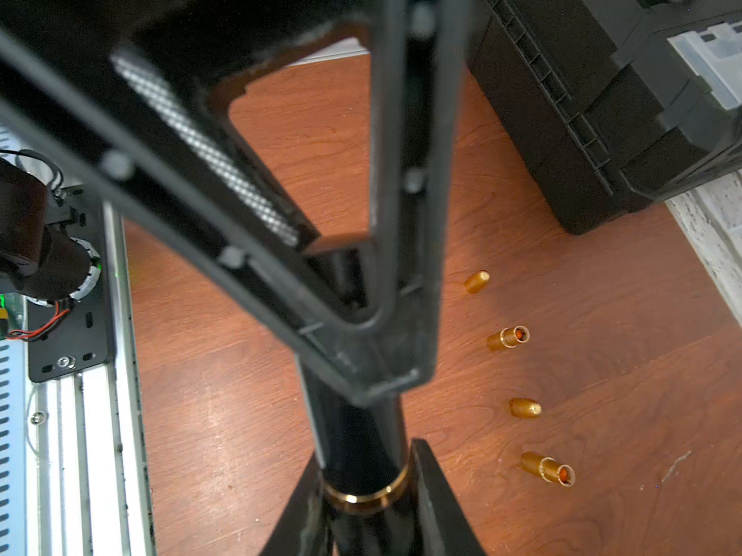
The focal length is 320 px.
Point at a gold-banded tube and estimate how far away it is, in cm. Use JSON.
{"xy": [507, 338], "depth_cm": 33.2}
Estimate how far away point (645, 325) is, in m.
0.399
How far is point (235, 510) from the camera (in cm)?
29.9
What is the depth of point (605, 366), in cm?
37.7
